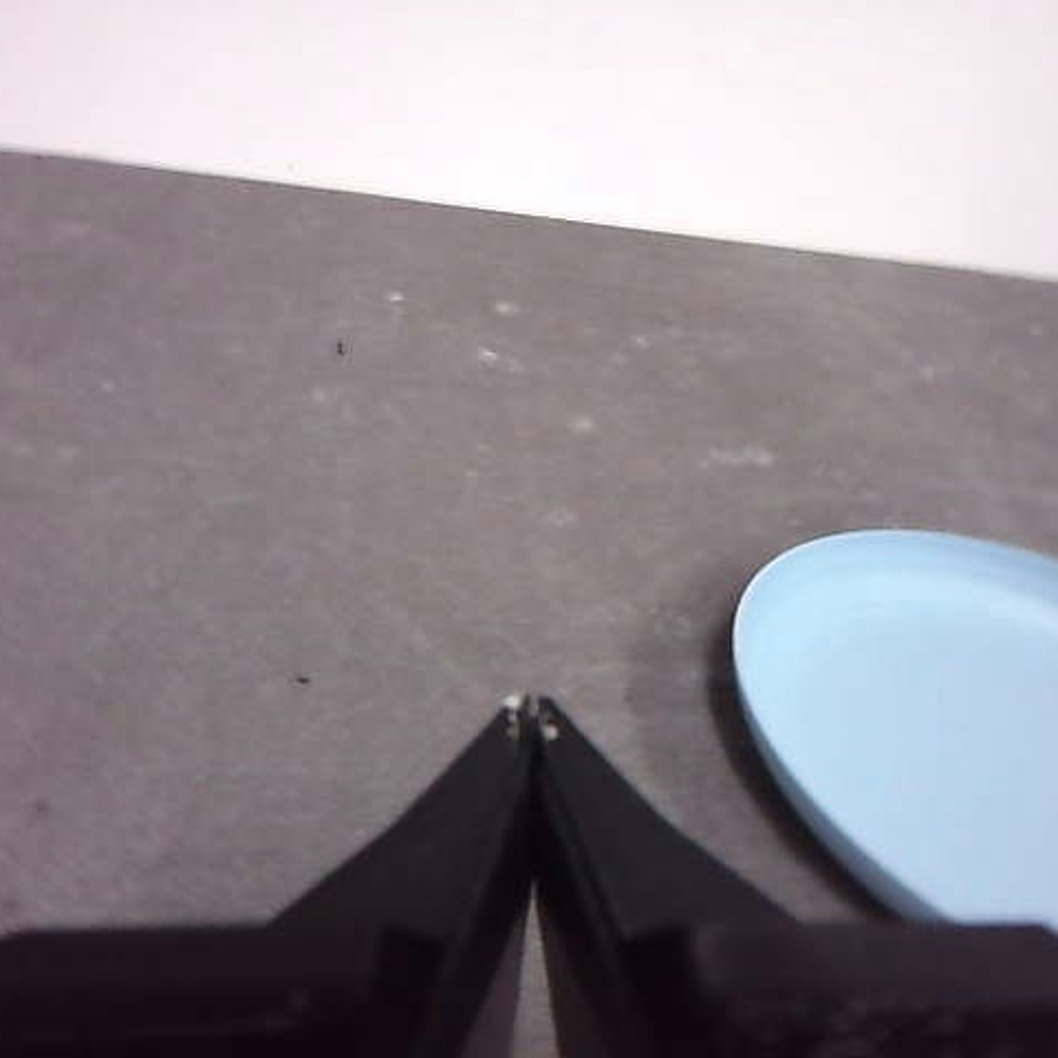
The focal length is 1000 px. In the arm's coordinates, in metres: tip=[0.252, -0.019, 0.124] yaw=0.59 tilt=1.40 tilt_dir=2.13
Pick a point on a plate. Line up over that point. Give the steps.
Plate: pixel (990, 717)
Where the gripper would land: below the image
Offset right in the image ≈ 0.179 m
Offset up in the image ≈ 0.161 m
Image right, in the arm's axes = (cos(yaw), sin(yaw)) = (cos(0.59), sin(0.59)) = (0.831, 0.556)
Image up, in the arm's axes = (-sin(yaw), cos(yaw)) = (-0.556, 0.831)
Move = offset right × image right + offset up × image up = 0.179 × (0.831, 0.556) + 0.161 × (-0.556, 0.831) = (0.059, 0.233) m
Goal = tip + move = (0.252, -0.019) + (0.059, 0.233) = (0.311, 0.214) m
Distance to move = √(0.059² + 0.233²) = 0.240 m
Lined up to begin with (within 0.02 m)? 0.240 ≥ 0.02, so no
